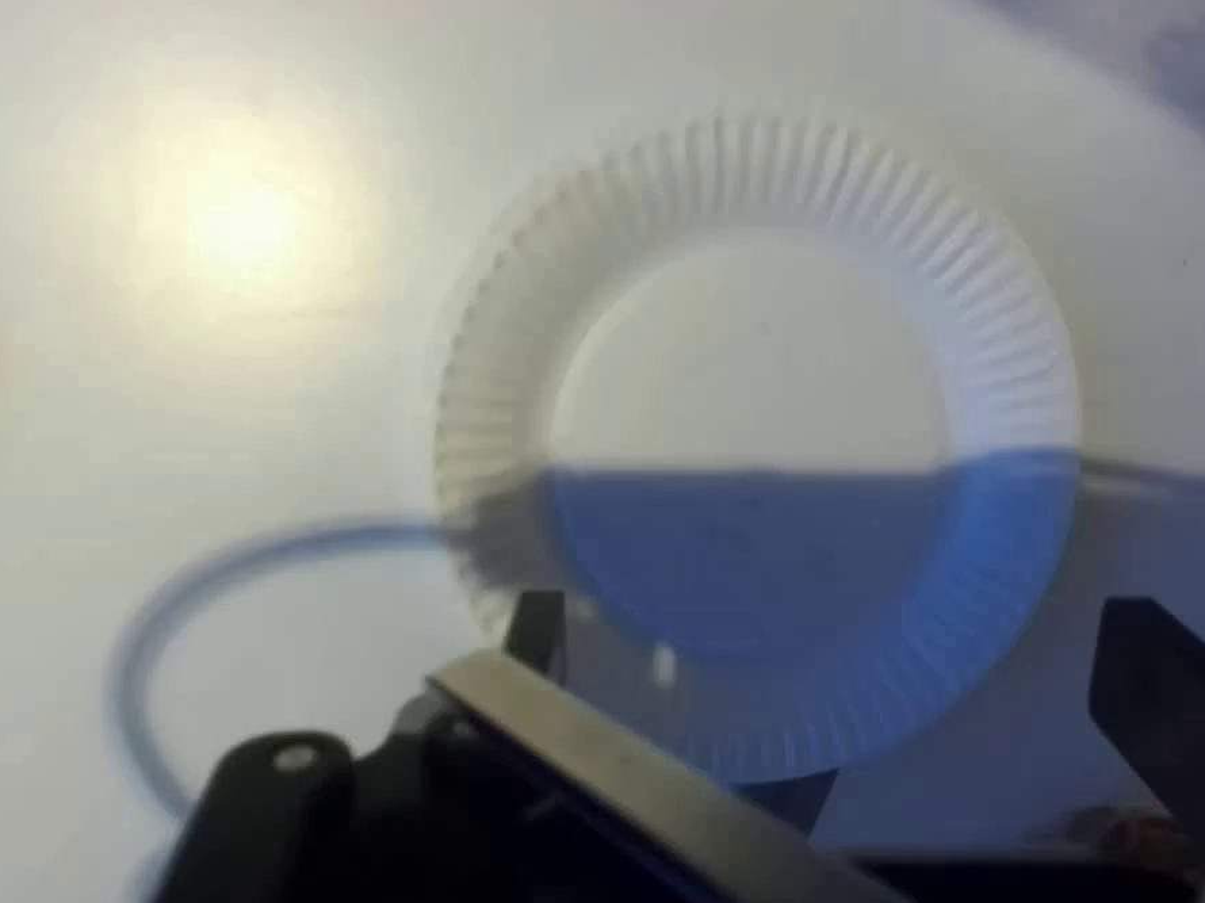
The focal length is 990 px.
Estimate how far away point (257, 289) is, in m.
0.30
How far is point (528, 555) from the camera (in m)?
0.33
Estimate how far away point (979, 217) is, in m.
0.33
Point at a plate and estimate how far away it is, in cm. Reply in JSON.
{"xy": [752, 364], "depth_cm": 33.2}
